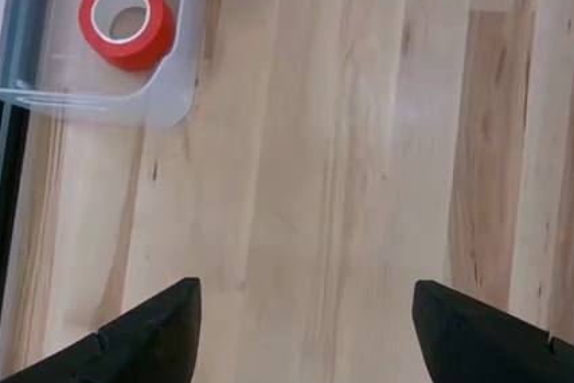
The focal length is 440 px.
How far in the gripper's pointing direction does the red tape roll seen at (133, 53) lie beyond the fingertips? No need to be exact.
Around 0.23 m to go.
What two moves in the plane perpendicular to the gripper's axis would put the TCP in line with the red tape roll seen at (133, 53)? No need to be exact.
Go 0.11 m to the left and 0.07 m up.
